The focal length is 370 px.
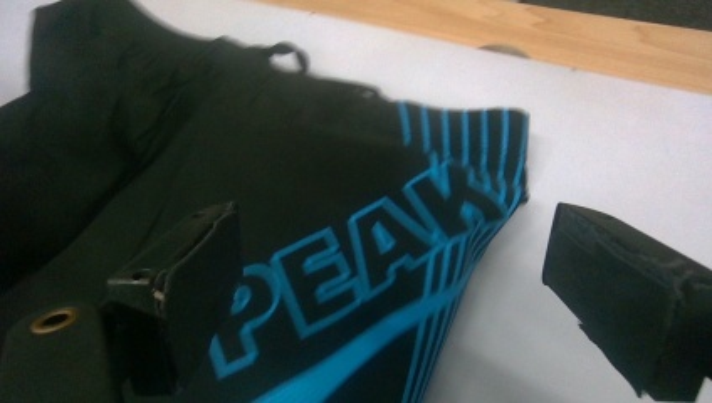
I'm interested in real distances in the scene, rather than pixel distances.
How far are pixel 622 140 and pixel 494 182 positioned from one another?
77mm

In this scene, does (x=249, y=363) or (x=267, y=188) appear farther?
(x=267, y=188)

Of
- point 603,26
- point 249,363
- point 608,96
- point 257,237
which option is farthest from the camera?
point 603,26

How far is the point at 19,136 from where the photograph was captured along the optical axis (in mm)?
226

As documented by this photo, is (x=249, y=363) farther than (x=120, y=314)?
Yes

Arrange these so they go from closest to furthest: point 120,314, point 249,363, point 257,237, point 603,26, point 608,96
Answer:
point 120,314, point 249,363, point 257,237, point 608,96, point 603,26

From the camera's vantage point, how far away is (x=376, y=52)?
0.252 m

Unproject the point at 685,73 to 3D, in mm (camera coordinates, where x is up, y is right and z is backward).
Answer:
(82, 213, -234)

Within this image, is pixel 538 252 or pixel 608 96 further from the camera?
pixel 608 96

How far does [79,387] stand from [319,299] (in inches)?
4.65

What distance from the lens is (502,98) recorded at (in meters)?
0.215

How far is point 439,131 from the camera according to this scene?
199 mm

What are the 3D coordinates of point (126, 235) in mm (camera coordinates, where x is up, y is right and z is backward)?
(-19, -121, -193)

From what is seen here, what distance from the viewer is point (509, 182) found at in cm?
17.9

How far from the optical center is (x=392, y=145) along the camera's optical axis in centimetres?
19.8

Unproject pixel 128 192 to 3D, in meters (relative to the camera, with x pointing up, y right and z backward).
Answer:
(0.005, -0.131, -0.209)

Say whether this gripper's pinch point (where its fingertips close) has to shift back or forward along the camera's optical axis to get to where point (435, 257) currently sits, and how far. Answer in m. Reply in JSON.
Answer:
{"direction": "forward", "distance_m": 0.049}

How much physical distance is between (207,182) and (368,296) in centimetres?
11.1

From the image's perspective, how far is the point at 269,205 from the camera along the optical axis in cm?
18.8

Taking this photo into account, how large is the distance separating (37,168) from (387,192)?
0.686 ft

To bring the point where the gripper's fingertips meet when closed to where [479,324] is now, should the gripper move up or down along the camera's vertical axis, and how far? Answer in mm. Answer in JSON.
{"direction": "down", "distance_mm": 44}

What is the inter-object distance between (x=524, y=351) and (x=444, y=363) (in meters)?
0.032

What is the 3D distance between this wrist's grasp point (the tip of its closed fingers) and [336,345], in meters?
0.062

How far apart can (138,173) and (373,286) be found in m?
0.157

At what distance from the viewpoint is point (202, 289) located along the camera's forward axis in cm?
7.3

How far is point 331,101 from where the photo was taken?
0.726 ft

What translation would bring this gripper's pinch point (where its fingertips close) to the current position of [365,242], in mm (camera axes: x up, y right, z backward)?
(-13, -4, -58)
